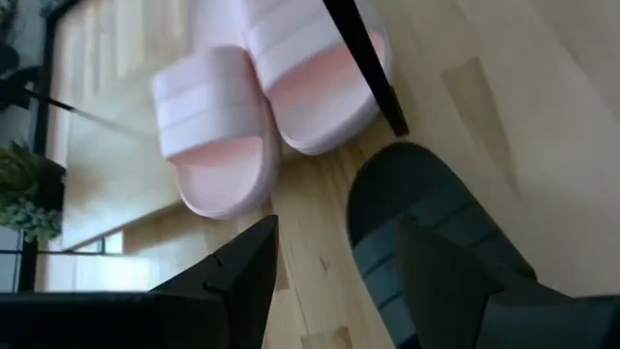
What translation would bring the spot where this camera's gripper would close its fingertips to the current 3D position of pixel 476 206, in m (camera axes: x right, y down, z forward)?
(0.092, -0.001, 0.085)

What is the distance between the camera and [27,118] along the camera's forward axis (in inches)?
22.02

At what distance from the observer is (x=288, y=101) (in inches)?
9.02

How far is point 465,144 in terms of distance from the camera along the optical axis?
0.811ft

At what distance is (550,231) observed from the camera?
0.691ft

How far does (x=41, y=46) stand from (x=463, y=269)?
822 mm

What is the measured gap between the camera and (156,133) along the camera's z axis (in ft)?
1.136

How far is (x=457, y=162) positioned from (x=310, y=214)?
132 millimetres

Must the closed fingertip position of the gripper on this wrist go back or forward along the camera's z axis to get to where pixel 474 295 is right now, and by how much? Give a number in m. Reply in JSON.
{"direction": "back", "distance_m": 0.047}

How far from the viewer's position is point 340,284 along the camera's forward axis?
26.2 centimetres

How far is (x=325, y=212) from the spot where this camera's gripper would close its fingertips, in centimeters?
17.5

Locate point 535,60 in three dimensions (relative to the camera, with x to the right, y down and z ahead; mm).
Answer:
(173, -90, 240)

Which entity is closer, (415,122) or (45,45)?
(415,122)

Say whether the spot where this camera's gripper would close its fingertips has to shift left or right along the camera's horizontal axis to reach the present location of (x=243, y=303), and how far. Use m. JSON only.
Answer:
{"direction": "left", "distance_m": 0.024}

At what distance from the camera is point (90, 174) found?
1.239ft

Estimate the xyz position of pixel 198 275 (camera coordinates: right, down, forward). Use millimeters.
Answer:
(-24, 21, 65)

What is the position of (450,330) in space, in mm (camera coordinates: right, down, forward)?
(32, 35, 71)

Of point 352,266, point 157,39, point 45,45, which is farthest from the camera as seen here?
point 45,45

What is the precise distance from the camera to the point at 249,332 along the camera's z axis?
7.0cm

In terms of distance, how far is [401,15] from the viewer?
0.987 ft

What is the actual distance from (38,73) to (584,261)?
2.686 ft

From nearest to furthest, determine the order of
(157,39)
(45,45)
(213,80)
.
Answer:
(213,80)
(157,39)
(45,45)

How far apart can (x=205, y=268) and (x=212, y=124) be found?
7.13 inches

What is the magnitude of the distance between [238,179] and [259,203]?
24mm

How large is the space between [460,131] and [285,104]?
14.2 cm

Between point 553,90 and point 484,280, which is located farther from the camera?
point 553,90
